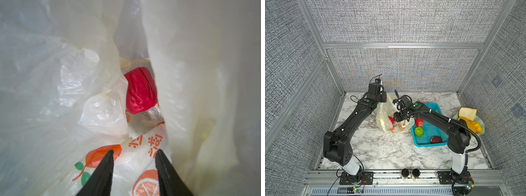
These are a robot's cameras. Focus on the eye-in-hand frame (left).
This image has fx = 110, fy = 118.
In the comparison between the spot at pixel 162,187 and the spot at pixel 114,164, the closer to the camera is the spot at pixel 162,187.
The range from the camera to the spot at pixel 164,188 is 8 centimetres.
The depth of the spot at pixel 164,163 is 8 centimetres.
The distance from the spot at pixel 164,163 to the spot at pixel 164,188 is 2 centimetres.
